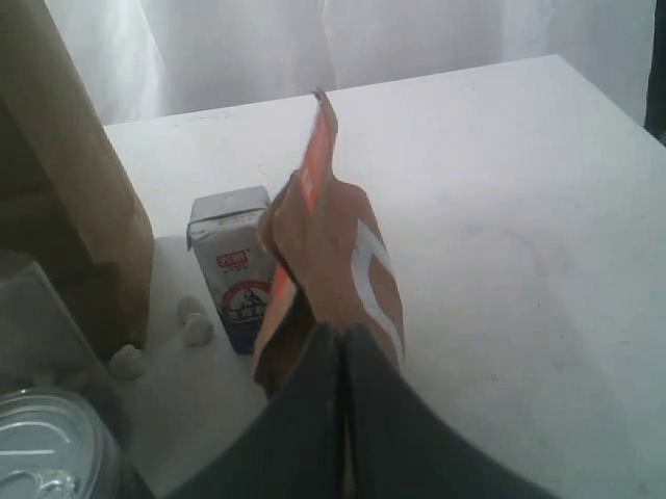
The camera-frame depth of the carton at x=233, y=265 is 302 millimeters.
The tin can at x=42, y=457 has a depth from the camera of 171 millimeters.
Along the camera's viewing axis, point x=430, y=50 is 761 millimeters out.
